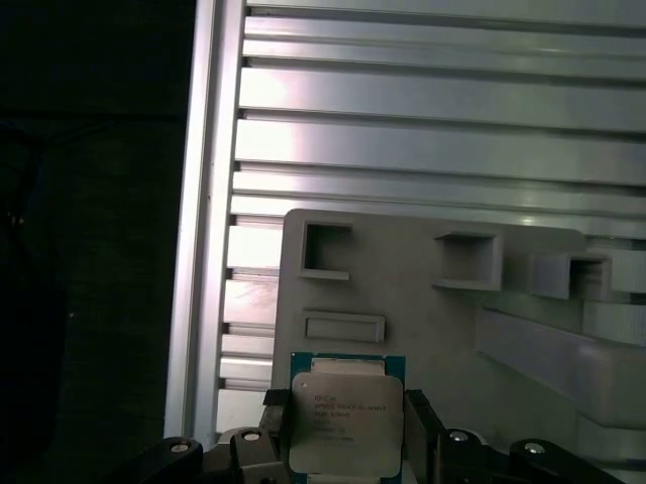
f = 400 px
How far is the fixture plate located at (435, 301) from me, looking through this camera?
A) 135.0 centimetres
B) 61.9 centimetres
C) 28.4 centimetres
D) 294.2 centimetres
C

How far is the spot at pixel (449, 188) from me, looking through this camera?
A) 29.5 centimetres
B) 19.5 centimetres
A

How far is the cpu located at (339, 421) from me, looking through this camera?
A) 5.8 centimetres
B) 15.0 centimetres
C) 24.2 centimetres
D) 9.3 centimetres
B

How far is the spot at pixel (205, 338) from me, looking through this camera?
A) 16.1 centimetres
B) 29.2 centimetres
B

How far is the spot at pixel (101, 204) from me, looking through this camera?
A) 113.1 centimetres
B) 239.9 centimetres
A

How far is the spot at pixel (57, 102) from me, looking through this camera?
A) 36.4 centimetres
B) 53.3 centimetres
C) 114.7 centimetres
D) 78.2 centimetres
C

